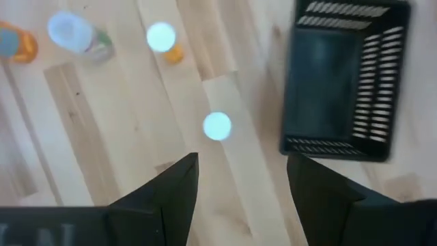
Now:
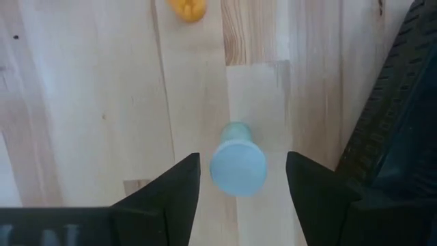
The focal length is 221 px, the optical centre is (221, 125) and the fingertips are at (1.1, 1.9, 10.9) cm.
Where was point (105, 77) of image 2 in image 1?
[133, 104]
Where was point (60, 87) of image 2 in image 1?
[107, 117]
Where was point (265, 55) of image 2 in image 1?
[222, 70]
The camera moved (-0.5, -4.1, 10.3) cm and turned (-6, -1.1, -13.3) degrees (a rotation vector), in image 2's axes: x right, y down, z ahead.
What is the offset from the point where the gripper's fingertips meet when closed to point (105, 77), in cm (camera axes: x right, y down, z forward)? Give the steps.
Same point in image 1: (133, 104)
Lens distortion: small
With the camera's turn undone = (133, 104) rotated by (6, 1.1, 13.3) degrees = (146, 61)
Parallax in x = 146 - 105 = 41 px
Pixels from centre = 146 - 221 = -75 px
Depth = (focal length · move right - pixels from centre · move ahead) / parallax = (221 · (-0.5) - (-75) · 10.3) / 41 = (-110.5 - (-772.5)) / 41 = 662 / 41 = 16.1 cm
Right of the camera = (x - centre x) · depth / focal length = (105 - 221) · 16.1 / 221 = -8.5 cm
Down from the camera = (y - centre y) · depth / focal length = (77 - 125) · 16.1 / 221 = -3.5 cm
From the fingertips = (right, down, depth) - fingertips = (-8.5, -3.5, 16.1) - (1.1, 1.9, 10.9) = (-9.6, -5.4, 5.2) cm
If I closed now, would that point be between the fingertips? no
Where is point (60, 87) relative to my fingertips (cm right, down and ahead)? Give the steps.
Same point in image 1: (107, 117)
Lens distortion: small
With the camera's turn undone = (107, 117) rotated by (6, 1.1, 13.3) degrees = (118, 68)
Parallax in x = 118 - 60 = 58 px
Pixels from centre = 118 - 221 = -103 px
Depth = (focal length · move right - pixels from centre · move ahead) / parallax = (221 · (-0.5) - (-103) · 10.3) / 58 = (-110.5 - (-1060.9)) / 58 = 950.4 / 58 = 16.4 cm
Right of the camera ≈ -12.1 cm
Down from the camera ≈ -2.8 cm
From the fingertips = (right, down, depth) - fingertips = (-12.1, -2.8, 16.4) - (1.1, 1.9, 10.9) = (-13.2, -4.7, 5.5) cm
If I closed now, would that point be between the fingertips? no
